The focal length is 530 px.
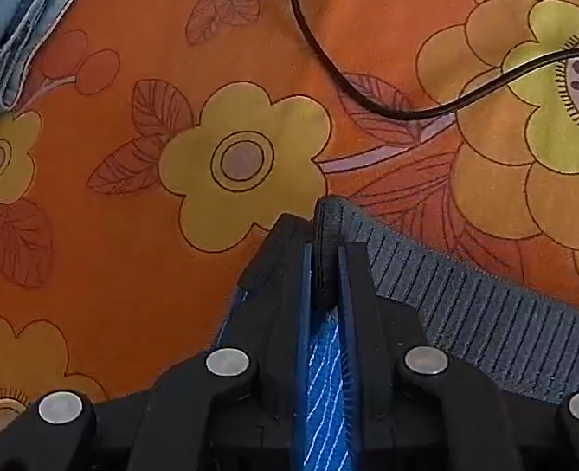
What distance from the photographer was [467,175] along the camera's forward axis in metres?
0.186

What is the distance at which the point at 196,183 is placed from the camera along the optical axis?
21.6 cm

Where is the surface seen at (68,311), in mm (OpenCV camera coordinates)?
(-92, 35, 211)

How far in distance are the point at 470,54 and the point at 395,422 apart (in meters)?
0.174

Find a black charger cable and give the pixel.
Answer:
(448, 109)

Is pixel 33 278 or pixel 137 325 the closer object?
pixel 137 325

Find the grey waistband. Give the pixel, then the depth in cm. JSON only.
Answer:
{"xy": [556, 338], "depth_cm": 13.0}

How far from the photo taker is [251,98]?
0.224m

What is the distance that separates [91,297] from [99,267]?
0.51 inches

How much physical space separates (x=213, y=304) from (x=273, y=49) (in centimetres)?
11.7

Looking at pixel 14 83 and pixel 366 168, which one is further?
pixel 14 83

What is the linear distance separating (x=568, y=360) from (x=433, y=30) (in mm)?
151

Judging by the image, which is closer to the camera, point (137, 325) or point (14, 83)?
point (137, 325)

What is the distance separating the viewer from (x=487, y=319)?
0.136m

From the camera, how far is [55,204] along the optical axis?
0.233 m

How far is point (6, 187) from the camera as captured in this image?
0.810 ft

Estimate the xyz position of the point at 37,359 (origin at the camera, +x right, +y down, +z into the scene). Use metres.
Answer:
(-0.106, 0.057, 0.206)

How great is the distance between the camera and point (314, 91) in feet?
0.711

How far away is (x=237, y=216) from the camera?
0.206 metres
